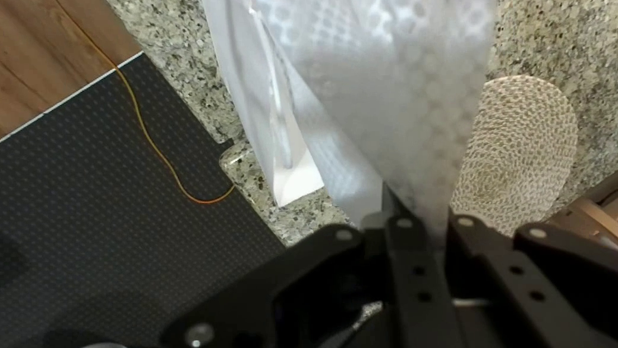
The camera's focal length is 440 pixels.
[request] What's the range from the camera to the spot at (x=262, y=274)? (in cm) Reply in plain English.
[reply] The spot at (x=262, y=274) has a depth from the camera of 11 cm.
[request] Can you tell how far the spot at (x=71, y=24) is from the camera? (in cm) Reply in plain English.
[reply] The z-distance from the camera to the spot at (x=71, y=24) is 122 cm.
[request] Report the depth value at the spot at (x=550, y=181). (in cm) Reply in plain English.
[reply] Looking through the camera, the spot at (x=550, y=181) is about 75 cm away.
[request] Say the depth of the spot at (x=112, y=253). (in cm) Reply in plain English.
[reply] From the lens, the spot at (x=112, y=253) is about 157 cm away.
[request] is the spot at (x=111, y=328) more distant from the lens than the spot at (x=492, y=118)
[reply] yes
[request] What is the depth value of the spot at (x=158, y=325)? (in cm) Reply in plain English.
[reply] The camera sees the spot at (x=158, y=325) at a depth of 178 cm.
